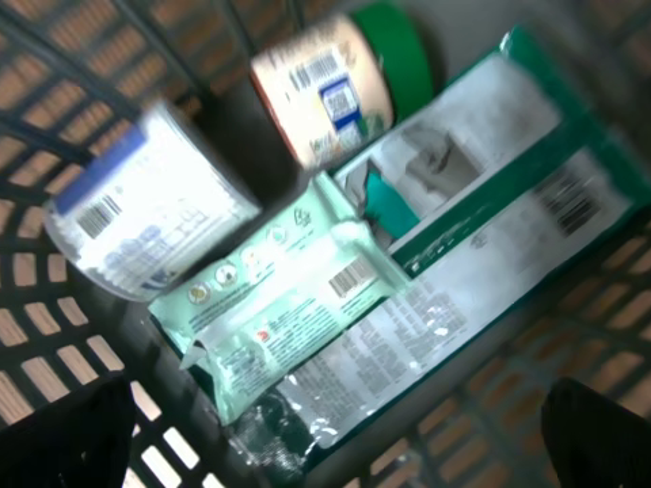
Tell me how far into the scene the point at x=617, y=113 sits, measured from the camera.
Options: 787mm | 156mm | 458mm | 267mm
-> 267mm
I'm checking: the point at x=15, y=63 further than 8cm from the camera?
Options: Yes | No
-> Yes
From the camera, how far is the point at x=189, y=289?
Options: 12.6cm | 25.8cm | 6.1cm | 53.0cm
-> 25.8cm
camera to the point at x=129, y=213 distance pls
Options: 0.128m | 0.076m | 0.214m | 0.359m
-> 0.214m
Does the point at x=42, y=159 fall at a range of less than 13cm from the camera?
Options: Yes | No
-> No
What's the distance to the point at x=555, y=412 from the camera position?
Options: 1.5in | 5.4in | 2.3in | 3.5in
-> 3.5in
